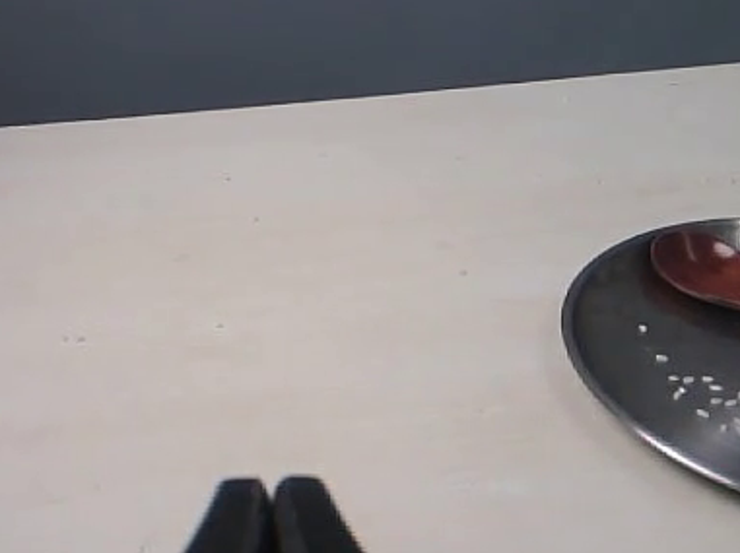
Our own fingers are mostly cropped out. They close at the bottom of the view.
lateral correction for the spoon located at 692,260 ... right
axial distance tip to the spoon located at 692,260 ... 34.6 cm
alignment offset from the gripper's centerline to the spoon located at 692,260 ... 21.0 cm right, 7.7 cm down
